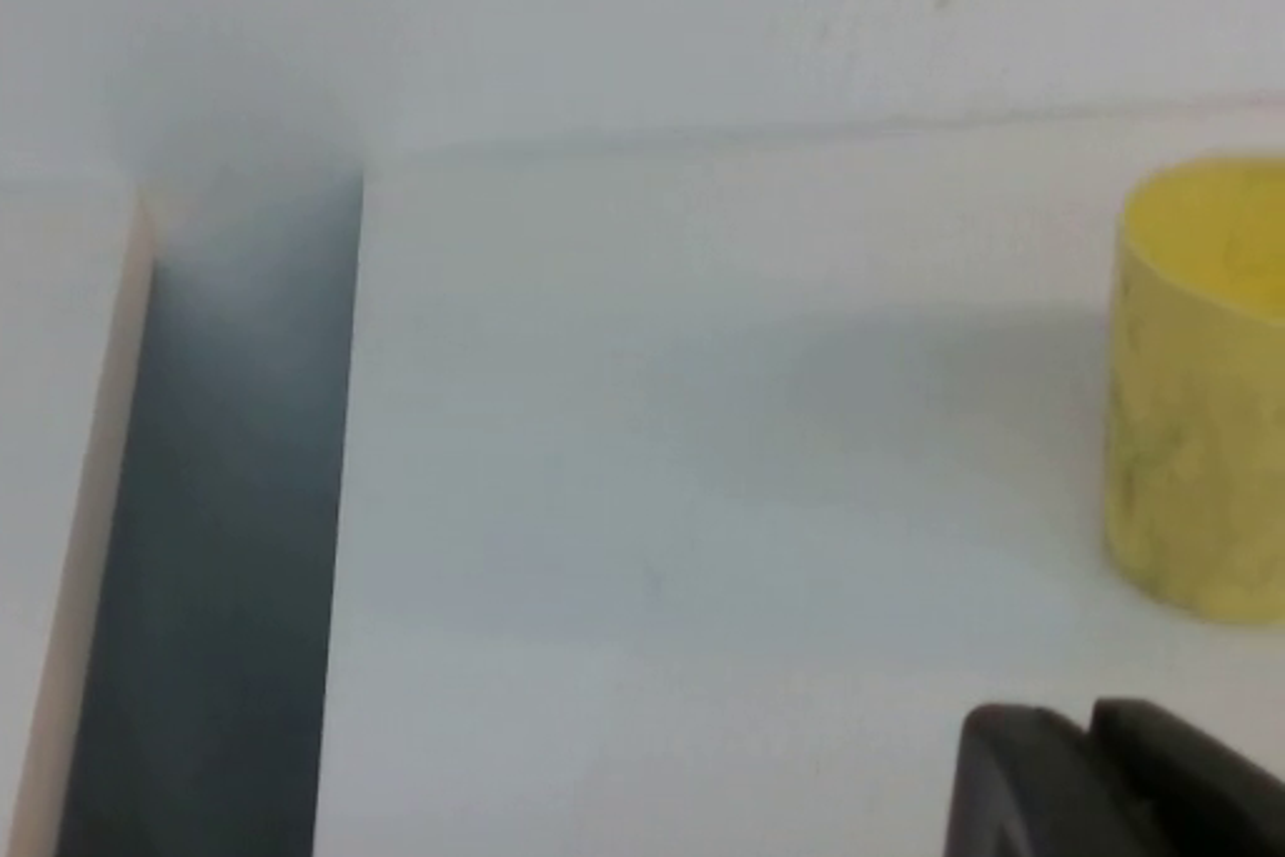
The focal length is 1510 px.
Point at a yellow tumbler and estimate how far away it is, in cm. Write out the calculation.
Pixel: (1198, 384)
Edges: (1194, 161), (1194, 615)
Size in pixels = 615 − 161 = 454 px
Physical size ≈ 11.1 cm
Distance from the camera = focal length × physical size / size in pixels = 1510 × 11.1 / 454 = 36.9 cm
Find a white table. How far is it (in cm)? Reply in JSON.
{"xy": [685, 567], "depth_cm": 40.7}
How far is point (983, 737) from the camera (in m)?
0.107
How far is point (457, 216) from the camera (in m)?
0.575
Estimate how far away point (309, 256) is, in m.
0.634
